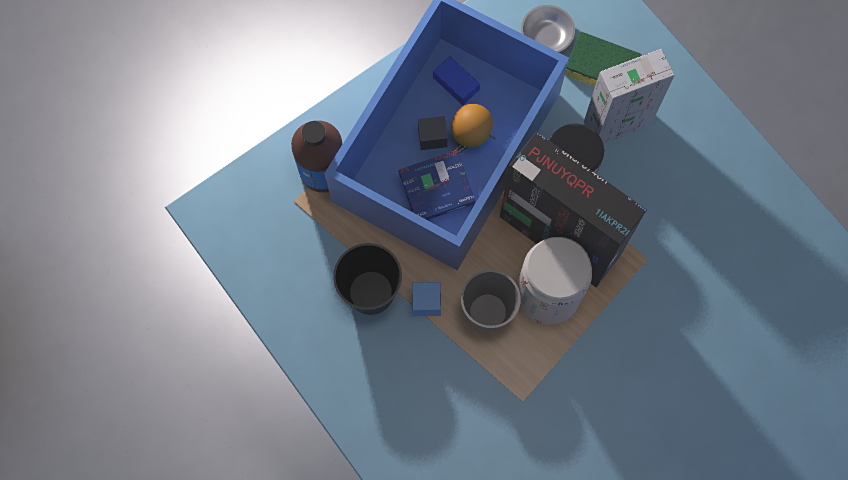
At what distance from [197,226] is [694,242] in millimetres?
687

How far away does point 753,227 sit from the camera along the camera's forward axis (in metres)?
1.641

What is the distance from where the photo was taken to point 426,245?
1591 millimetres

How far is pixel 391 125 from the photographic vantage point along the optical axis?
1681 mm

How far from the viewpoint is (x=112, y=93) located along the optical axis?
8.638 ft

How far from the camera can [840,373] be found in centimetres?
158.4

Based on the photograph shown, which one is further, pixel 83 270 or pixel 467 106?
pixel 83 270

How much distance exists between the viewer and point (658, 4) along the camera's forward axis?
2686mm

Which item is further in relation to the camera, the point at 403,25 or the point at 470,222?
the point at 403,25

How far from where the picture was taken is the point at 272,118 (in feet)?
8.576

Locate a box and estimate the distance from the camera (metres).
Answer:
(568, 204), 1.427 metres

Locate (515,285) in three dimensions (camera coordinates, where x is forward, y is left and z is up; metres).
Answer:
(1.534, -0.118, -0.059)

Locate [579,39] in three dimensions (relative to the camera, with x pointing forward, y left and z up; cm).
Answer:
(169.0, -22.1, 28.5)

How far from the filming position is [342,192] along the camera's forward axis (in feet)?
5.169

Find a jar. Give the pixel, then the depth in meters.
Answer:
[554, 280], 1.474 meters

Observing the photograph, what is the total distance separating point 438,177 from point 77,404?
46.42 inches

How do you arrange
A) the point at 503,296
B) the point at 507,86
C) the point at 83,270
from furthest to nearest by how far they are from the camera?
the point at 83,270 > the point at 507,86 > the point at 503,296

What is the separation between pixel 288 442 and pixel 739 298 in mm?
1119

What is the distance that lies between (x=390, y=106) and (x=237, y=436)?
1029 millimetres
